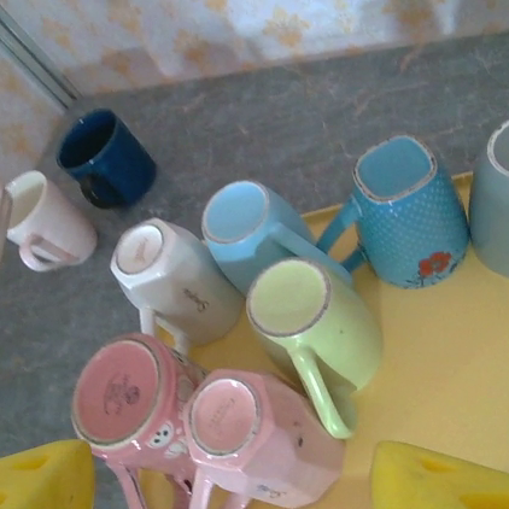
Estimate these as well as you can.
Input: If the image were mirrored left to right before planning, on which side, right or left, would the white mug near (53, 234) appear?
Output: right
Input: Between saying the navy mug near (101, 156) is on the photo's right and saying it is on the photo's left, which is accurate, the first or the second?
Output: the second
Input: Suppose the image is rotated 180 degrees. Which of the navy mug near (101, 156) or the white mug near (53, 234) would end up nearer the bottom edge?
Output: the navy mug
